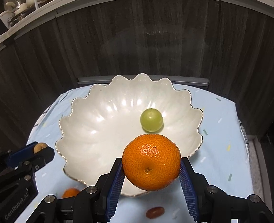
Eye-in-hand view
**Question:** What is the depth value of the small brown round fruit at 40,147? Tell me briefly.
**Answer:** Somewhere near 15.2 cm.

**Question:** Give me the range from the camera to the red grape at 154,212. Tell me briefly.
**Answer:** About 19.4 cm from the camera.

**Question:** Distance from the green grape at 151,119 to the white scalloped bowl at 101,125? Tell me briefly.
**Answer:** Roughly 12.8 cm.

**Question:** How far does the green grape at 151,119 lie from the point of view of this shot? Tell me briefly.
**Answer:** It's 29.3 cm away.

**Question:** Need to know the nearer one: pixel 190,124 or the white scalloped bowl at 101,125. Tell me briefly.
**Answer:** Should be pixel 190,124.

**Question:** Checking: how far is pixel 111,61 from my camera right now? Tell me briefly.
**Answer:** About 56.3 cm.

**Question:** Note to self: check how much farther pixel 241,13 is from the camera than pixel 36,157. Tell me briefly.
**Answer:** Approximately 17.4 cm.

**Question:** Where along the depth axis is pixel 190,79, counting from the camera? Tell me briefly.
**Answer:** Around 54.4 cm.

